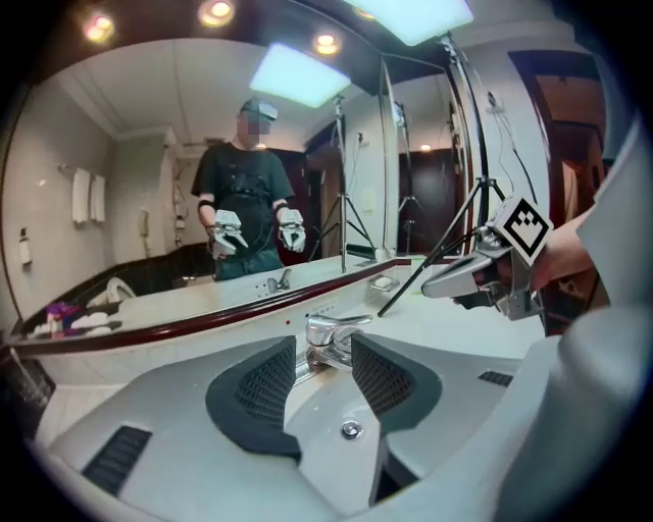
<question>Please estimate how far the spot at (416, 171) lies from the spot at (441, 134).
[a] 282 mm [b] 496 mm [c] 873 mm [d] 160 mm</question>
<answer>[a]</answer>
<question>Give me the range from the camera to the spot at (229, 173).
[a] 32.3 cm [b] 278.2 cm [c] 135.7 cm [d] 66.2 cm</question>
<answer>[d]</answer>
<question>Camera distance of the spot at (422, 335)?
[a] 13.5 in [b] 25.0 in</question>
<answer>[a]</answer>
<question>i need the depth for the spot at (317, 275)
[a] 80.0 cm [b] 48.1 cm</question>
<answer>[a]</answer>
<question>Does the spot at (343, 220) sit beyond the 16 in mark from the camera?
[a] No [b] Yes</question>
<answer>[b]</answer>
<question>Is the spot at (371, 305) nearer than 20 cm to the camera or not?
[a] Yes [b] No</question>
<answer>[b]</answer>
